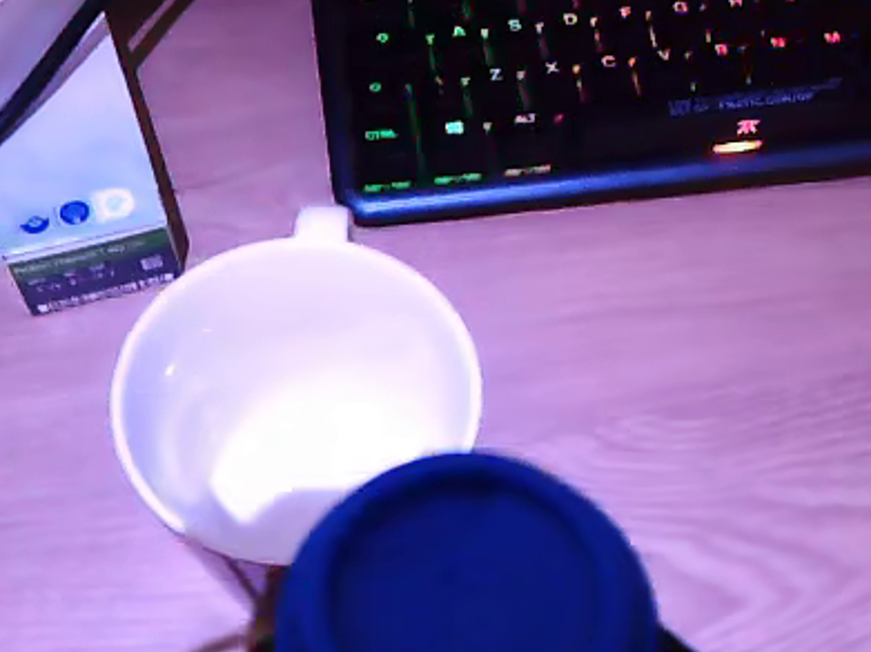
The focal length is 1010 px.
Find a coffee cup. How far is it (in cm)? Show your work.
Location: (212, 352)
Opposite edges: (132, 484), (438, 289)
Size in pixels = √((438 − 132)² + (484 − 289)²) = 363 px
Actual size ≈ 8.2 cm
Depth = focal length × actual size ÷ size in pixels = 1010 × 8.2 ÷ 363 = 22.8 cm
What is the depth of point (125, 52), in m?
0.381
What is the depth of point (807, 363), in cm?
31.9
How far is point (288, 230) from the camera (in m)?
0.341
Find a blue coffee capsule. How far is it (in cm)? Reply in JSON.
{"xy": [466, 621], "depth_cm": 7.7}
